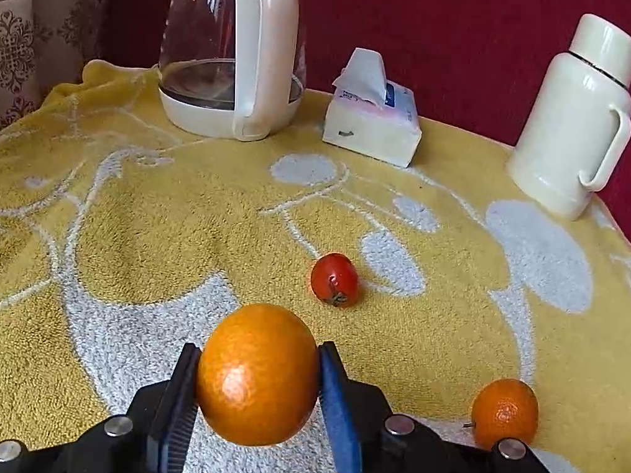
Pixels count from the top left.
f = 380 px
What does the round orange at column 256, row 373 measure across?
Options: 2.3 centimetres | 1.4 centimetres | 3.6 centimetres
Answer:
3.6 centimetres
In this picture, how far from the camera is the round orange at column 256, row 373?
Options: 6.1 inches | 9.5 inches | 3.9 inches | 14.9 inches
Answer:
3.9 inches
